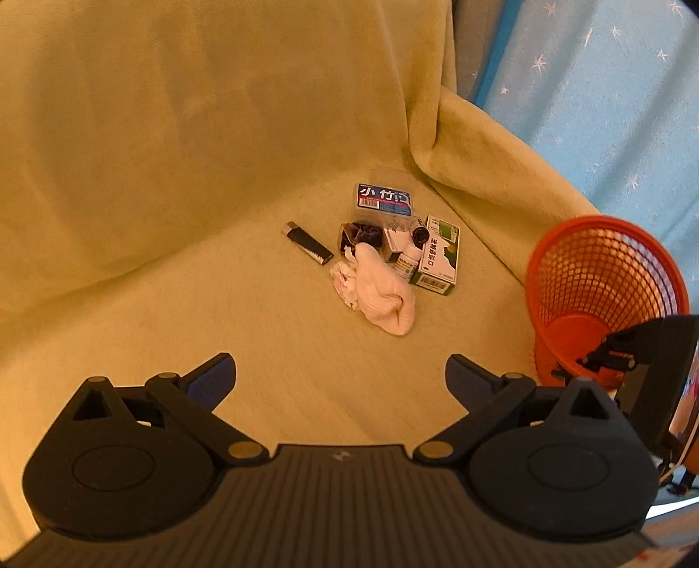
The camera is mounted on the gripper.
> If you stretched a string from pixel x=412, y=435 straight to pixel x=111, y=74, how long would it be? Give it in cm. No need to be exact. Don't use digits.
forty-nine centimetres
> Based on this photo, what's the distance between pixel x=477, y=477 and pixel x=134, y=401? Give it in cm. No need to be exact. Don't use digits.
nine centimetres
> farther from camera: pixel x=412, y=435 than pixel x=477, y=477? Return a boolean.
true
